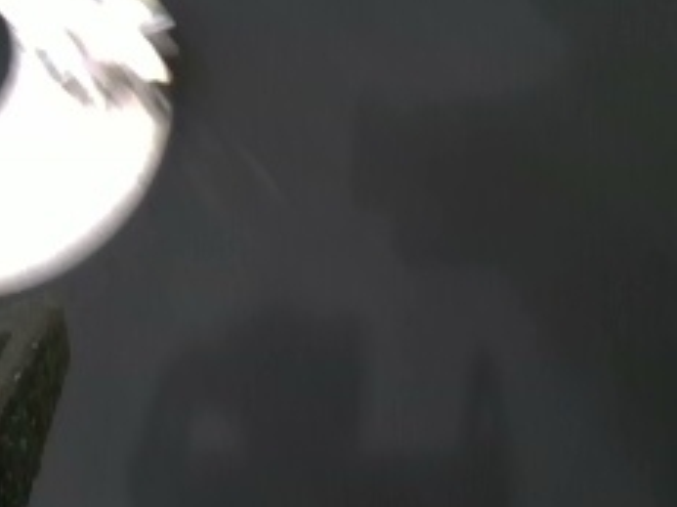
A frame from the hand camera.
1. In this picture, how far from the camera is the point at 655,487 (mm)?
316 mm.
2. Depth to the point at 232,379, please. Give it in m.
0.312 m.
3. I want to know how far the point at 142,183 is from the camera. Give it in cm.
31.3 cm.
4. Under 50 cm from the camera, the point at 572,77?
Yes.
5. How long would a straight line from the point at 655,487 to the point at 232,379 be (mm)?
147 mm.
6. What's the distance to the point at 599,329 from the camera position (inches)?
12.5 in.
